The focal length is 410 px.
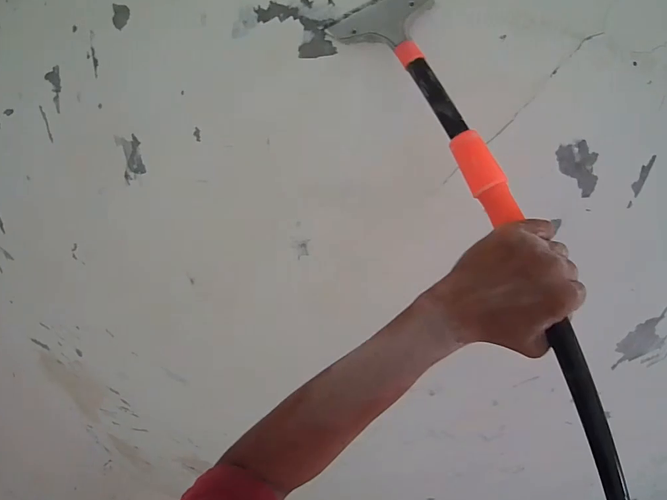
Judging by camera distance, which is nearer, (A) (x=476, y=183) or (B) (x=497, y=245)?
(B) (x=497, y=245)

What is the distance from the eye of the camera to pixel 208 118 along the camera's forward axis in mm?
449

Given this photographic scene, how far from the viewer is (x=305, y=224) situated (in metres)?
0.51

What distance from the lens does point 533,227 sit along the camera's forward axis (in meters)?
0.27

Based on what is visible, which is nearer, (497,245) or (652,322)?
(497,245)

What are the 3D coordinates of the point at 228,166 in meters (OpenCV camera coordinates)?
(-0.129, -0.102, 0.482)

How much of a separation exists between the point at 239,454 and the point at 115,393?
854 millimetres

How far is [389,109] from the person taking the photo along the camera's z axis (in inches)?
15.54

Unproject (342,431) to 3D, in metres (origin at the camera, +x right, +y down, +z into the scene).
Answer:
(0.007, 0.156, 0.325)

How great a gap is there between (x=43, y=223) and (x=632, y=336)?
1.05 metres

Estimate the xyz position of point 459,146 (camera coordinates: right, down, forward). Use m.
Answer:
(0.099, -0.081, 0.302)

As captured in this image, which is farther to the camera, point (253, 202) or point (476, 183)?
point (253, 202)

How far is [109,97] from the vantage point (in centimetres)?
45.3

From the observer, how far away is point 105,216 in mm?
578

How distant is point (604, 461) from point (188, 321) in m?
0.64

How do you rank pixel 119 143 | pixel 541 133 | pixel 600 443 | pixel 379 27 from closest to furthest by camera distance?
pixel 600 443
pixel 379 27
pixel 541 133
pixel 119 143

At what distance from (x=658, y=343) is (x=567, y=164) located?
40.9cm

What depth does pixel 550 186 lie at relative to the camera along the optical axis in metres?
0.41

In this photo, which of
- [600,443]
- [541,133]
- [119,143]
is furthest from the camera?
[119,143]

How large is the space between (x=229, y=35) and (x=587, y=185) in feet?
1.43

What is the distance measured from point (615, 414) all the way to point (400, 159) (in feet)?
2.27

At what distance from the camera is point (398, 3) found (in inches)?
12.60

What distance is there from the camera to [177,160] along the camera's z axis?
1.614 ft
